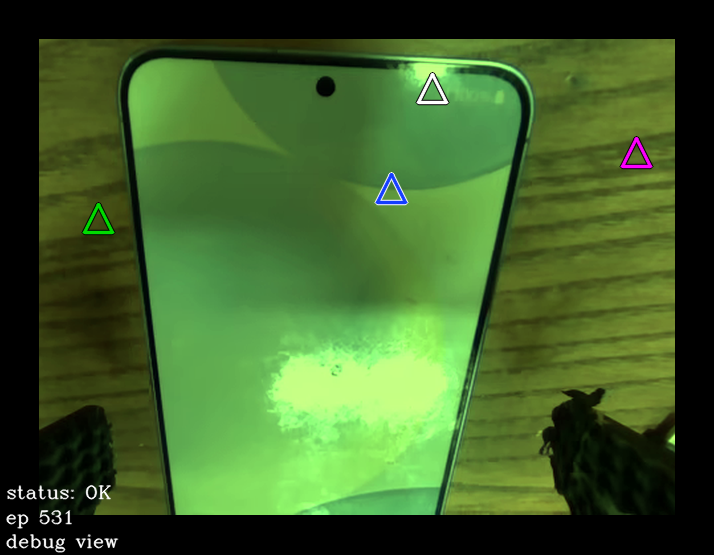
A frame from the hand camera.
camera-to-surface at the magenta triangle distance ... 9.4cm
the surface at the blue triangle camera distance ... 8.4cm
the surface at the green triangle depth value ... 8.9cm
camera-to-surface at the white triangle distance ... 7.8cm
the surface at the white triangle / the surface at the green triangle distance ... 7.3cm
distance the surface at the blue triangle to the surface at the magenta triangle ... 5.3cm
